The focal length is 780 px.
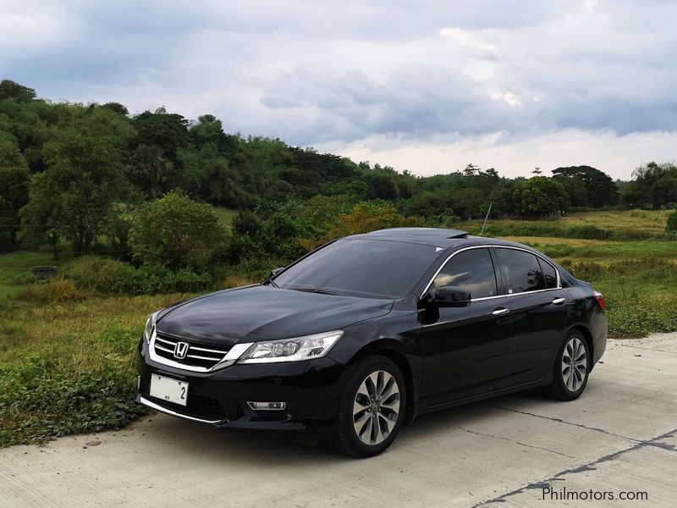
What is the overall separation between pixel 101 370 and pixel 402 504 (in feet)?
11.9

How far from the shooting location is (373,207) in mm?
45688

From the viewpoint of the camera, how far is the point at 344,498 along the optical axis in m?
4.67

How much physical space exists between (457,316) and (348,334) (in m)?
1.21

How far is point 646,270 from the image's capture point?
1574 inches

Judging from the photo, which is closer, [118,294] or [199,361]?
[199,361]

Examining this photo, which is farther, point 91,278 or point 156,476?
point 91,278

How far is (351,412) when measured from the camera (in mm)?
5270

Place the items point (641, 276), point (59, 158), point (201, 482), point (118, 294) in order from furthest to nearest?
1. point (59, 158)
2. point (118, 294)
3. point (641, 276)
4. point (201, 482)

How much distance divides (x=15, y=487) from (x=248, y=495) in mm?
1435

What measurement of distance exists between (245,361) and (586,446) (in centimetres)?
270

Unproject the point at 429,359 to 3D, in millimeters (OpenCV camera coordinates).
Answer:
(686, 795, 5883)

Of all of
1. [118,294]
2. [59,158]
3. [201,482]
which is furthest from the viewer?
[59,158]

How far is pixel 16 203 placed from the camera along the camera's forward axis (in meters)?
78.1

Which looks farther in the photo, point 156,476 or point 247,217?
point 247,217

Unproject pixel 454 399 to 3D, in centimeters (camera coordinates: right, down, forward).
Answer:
(91, 115, 617)

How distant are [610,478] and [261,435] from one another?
7.60 ft

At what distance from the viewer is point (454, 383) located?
6.13 meters

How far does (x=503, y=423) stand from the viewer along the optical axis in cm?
650

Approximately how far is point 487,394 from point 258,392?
89.6 inches

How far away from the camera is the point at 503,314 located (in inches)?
259

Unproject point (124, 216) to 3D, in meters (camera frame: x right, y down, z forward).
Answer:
(-19.83, -3.49, 72.38)

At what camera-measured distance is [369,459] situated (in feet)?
17.7
